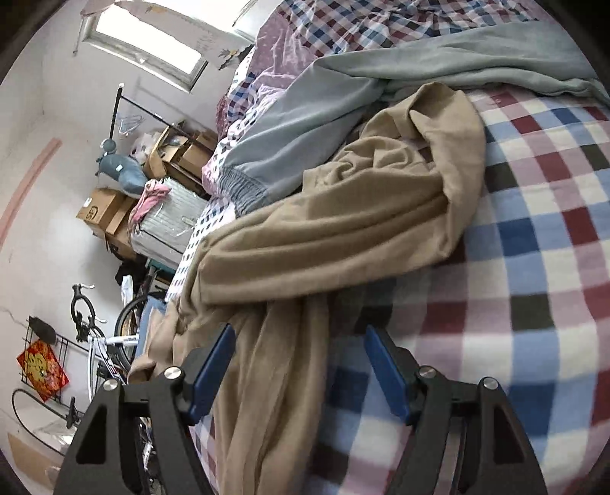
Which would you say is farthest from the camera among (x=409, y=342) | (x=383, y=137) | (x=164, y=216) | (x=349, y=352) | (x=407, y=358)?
(x=164, y=216)

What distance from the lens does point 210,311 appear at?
0.514 feet

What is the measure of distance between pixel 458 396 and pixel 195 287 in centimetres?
18.6

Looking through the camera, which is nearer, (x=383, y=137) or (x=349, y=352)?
(x=349, y=352)

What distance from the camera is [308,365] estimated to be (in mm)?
123

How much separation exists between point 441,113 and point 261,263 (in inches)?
8.04

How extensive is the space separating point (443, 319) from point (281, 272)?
0.316ft

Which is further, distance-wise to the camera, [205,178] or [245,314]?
[205,178]

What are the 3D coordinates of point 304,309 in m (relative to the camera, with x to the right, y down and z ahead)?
(0.002, 0.027, 0.139)

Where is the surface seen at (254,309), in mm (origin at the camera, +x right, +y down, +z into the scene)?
(-30, 29, 151)

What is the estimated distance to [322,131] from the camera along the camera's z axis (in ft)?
0.935

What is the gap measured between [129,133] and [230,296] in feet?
5.697

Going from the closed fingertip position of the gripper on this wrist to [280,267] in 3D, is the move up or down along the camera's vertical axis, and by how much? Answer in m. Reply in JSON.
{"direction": "up", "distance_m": 0.035}

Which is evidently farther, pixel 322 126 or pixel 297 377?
pixel 322 126

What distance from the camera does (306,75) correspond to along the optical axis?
276mm

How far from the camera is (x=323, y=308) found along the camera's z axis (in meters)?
0.136

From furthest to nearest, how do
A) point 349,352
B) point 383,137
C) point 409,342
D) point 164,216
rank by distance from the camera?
1. point 164,216
2. point 383,137
3. point 349,352
4. point 409,342

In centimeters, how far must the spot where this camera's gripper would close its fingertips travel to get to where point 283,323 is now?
1.3

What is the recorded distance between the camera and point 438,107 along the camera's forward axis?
159mm

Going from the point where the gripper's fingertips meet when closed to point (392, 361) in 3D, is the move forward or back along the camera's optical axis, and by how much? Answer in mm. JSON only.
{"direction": "back", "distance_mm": 48}

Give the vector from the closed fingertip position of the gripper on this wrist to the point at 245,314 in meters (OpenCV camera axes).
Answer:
(-0.038, -0.003, 0.022)

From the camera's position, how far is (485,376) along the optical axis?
0.069 metres

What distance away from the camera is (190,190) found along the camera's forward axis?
4.110 feet

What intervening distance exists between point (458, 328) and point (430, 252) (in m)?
0.043

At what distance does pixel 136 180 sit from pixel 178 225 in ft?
1.558

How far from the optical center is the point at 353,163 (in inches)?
8.31

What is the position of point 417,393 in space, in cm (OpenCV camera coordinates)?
(4.0, 4.5, 6.6)
